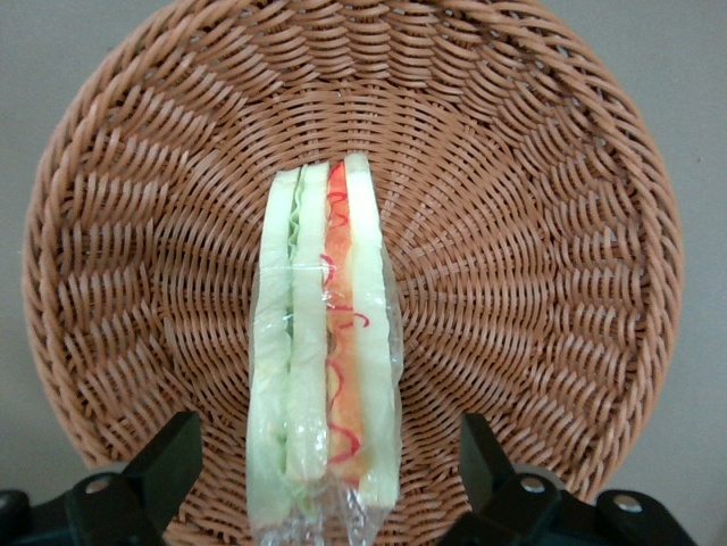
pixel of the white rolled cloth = white rolled cloth not found
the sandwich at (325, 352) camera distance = 15.0 cm
